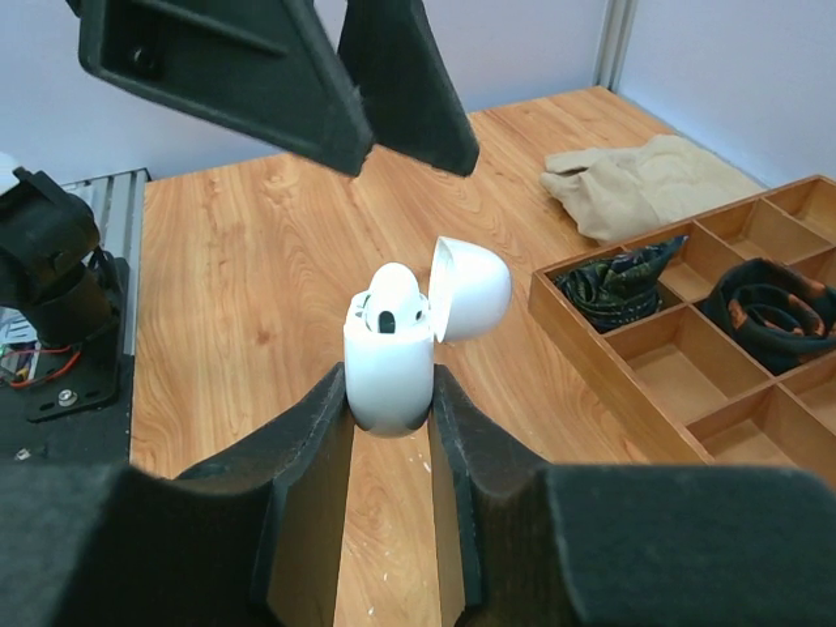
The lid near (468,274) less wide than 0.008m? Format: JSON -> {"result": false}
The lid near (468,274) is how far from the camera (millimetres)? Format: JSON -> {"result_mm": 109}
